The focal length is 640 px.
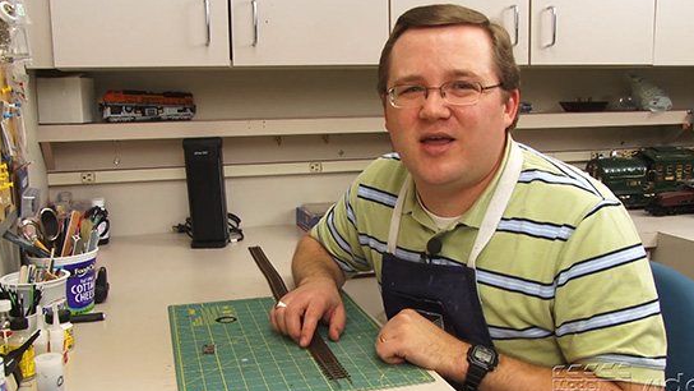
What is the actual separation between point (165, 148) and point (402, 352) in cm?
155

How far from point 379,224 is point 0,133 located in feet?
2.84

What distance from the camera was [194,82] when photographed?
2392 mm

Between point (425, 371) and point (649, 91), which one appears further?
point (649, 91)

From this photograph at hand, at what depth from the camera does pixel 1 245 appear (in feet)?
4.68

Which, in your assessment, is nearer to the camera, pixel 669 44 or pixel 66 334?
pixel 66 334

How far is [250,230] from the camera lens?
7.99 feet

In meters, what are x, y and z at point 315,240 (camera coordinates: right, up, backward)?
(-0.08, -0.12, -1.66)

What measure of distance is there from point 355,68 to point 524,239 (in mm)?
1346

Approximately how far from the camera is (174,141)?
237 cm

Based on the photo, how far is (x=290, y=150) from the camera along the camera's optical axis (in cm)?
250

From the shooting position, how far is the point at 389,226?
1.44 m

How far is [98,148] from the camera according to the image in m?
2.32

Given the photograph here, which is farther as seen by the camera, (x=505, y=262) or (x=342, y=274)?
(x=342, y=274)

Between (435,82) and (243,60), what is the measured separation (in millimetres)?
1029

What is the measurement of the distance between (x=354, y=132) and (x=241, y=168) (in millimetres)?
448

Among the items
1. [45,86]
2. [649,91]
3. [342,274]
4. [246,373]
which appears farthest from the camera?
[649,91]

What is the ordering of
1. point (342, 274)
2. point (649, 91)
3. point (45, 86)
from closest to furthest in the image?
point (342, 274), point (45, 86), point (649, 91)

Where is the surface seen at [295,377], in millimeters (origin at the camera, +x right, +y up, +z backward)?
(-88, -310, -1084)

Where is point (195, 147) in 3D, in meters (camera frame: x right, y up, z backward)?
(-0.51, 0.16, -2.16)

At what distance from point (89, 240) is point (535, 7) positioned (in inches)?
66.7

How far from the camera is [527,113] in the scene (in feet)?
8.44

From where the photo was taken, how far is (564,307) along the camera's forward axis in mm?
1123
